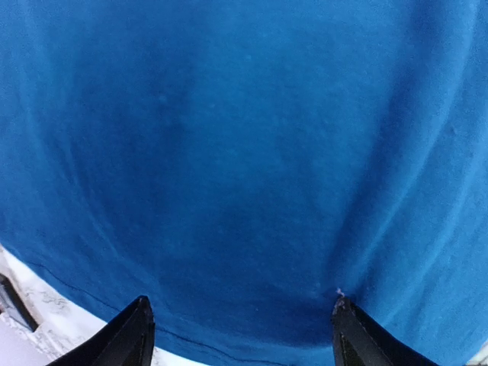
[request] Sideways move to line up with the clothing near (232,160), please. Measure in meters. Count right as positive.
[reply] -0.003
[request] Ignoring left-right and up-down, how far ahead of the fingers along the gripper's pointing direction is the clothing near (232,160), in meters?
[reply] 0.014
